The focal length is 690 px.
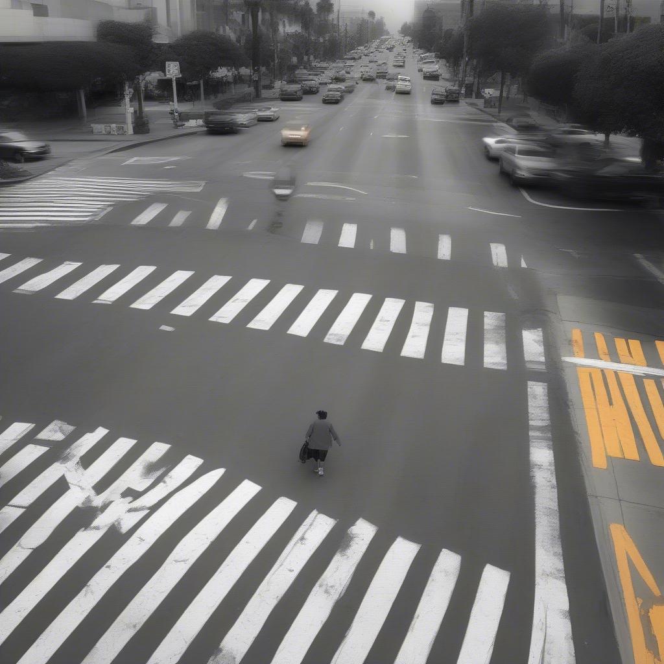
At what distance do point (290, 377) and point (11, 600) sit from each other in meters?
6.55

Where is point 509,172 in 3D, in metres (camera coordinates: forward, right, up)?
(31.33, 8.14, 7.28)

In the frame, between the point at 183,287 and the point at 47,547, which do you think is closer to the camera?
the point at 47,547

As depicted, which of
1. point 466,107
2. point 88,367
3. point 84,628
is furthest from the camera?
point 466,107

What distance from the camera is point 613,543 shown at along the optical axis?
30.6 ft

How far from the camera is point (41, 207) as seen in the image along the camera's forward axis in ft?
83.8

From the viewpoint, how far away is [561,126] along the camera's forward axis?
42.8 m

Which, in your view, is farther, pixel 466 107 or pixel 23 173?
pixel 466 107

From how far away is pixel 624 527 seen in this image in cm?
963

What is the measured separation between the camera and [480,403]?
12758mm

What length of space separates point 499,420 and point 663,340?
6.02 meters

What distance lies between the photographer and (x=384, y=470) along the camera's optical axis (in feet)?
35.4

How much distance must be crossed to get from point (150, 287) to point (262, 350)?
4906 mm

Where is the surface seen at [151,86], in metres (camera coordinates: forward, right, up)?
(71.69, -18.89, 25.67)

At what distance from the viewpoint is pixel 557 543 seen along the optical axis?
9.28 meters

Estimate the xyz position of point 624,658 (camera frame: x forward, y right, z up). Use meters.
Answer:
(7.50, 3.21, -3.57)

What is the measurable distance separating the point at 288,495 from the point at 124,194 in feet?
66.6

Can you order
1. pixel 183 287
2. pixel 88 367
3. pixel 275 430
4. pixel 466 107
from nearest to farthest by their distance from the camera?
pixel 275 430
pixel 88 367
pixel 183 287
pixel 466 107

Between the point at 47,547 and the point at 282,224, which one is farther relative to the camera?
the point at 282,224

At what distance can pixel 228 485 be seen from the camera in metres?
10.3

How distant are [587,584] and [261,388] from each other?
6.75 metres

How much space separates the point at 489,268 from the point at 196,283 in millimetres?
8342

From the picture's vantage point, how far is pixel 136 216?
79.5ft
